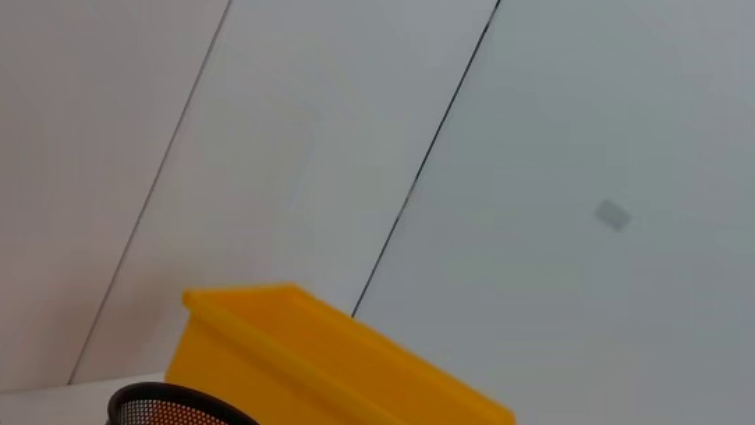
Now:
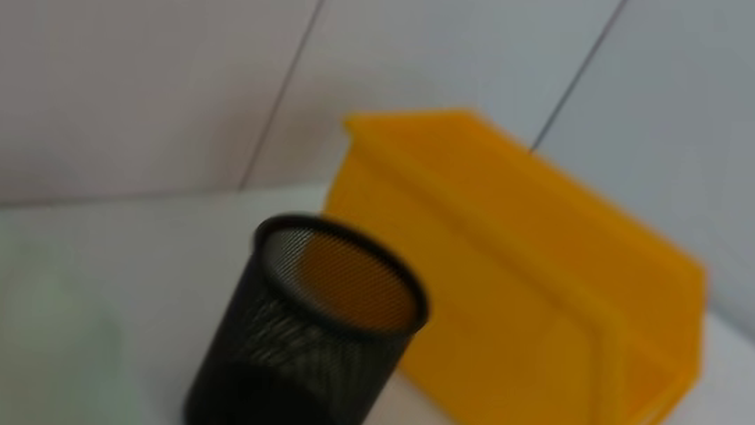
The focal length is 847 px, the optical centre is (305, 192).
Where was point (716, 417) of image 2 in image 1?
out of view
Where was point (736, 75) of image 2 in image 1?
[543, 211]
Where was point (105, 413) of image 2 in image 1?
out of view
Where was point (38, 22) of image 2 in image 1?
out of view
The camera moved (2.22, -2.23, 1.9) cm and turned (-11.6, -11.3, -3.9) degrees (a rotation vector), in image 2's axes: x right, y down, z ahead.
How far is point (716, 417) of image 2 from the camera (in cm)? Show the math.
In image 1: out of view, so can't triangulate
Depth by eye ≈ 68.4 cm
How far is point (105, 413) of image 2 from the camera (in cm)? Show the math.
In image 1: out of view, so can't triangulate
Depth by eye ≈ 40.5 cm
